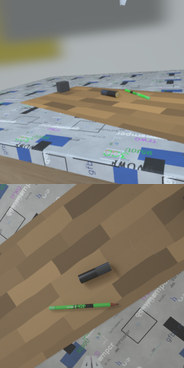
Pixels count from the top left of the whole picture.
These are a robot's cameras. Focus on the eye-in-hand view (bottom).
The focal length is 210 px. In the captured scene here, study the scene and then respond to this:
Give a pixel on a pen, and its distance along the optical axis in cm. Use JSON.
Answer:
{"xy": [82, 306], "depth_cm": 41.1}

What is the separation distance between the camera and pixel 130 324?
41.3 centimetres

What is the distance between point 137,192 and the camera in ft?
1.317

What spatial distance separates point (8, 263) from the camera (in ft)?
1.403

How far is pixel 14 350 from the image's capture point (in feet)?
1.425

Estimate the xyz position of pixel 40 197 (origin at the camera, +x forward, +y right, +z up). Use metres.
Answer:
(0.417, -0.105, 0.159)

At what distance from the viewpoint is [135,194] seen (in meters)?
0.402

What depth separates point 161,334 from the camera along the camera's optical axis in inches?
16.11

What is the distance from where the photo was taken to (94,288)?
41.5cm

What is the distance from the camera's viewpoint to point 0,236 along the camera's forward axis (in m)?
0.428

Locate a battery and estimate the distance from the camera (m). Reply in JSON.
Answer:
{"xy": [94, 272], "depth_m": 0.395}

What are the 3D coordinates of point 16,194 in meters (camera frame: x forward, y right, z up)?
(0.421, -0.157, 0.168)
